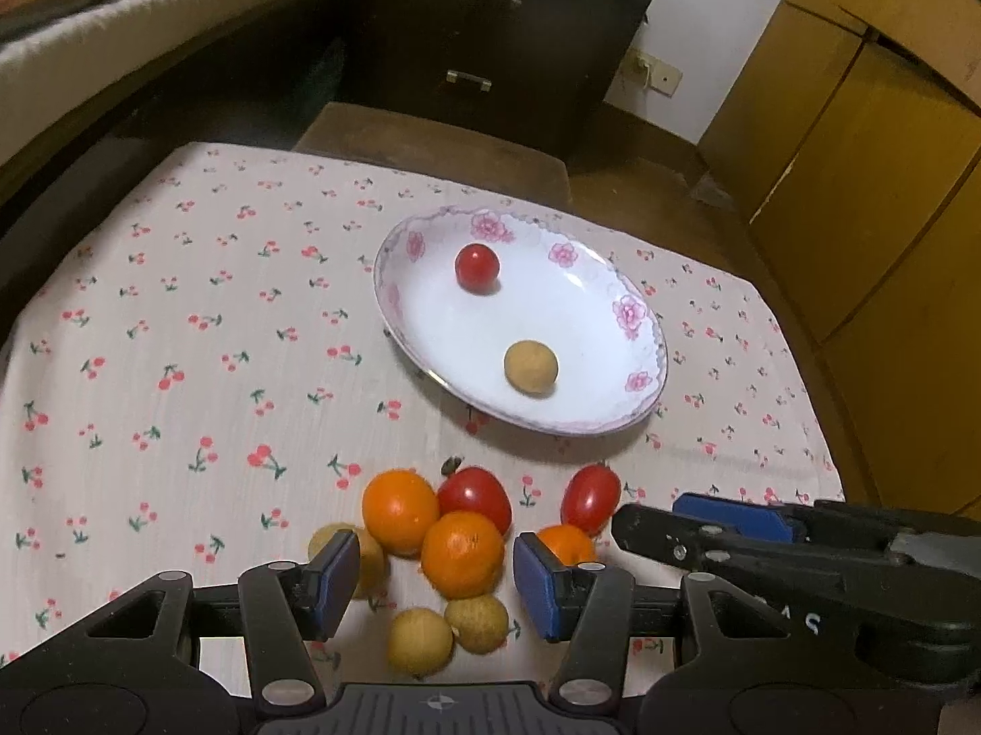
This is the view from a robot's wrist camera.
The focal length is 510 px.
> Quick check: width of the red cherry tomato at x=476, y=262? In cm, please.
2.8 cm
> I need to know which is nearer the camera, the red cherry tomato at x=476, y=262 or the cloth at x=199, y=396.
the cloth
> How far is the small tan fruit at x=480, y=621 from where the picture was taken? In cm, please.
19.2 cm
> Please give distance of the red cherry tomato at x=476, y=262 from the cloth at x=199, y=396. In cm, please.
18.1 cm
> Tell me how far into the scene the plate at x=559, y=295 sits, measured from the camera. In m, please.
0.338 m
